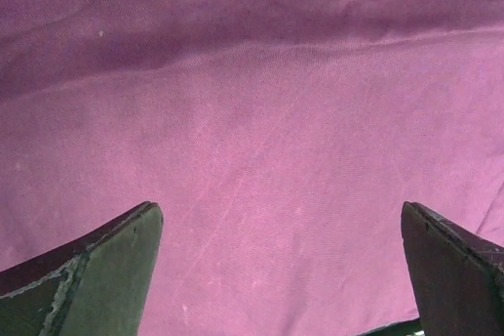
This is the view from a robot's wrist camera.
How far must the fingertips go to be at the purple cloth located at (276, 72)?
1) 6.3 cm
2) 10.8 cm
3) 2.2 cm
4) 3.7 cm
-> 1)
